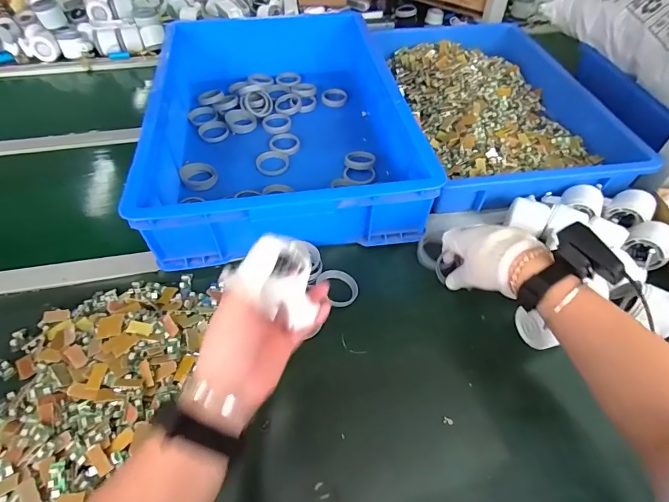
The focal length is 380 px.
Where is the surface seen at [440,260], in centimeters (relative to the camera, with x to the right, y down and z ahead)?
(15.4, 1.5, 55.4)

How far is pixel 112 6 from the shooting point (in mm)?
1078

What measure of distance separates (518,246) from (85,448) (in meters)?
0.511

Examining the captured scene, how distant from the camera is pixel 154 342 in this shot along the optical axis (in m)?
0.457

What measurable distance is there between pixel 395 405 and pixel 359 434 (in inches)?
2.24

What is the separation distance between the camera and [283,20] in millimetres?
916

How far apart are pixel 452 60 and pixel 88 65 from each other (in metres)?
0.936

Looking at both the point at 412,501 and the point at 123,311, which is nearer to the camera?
the point at 412,501

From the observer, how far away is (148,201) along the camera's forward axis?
1.707 feet

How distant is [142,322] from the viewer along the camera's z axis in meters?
0.476

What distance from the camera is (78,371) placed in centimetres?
43.1

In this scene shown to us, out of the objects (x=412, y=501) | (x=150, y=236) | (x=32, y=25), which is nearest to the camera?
(x=412, y=501)

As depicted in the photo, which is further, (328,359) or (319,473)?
(328,359)

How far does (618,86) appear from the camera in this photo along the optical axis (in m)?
0.806

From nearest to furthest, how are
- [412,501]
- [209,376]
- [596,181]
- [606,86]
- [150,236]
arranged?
[209,376]
[412,501]
[150,236]
[596,181]
[606,86]

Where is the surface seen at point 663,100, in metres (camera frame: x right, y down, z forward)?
(0.610, -0.277, 0.715)

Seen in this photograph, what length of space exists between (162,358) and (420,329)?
0.329 metres

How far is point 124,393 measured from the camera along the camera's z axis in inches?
16.66

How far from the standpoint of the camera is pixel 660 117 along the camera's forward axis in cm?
72.4

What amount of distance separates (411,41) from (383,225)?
0.645 m

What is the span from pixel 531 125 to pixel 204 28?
74.4 centimetres

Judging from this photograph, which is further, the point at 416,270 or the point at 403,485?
the point at 416,270

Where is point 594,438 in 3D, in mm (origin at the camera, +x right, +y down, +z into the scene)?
(293, 212, 420)
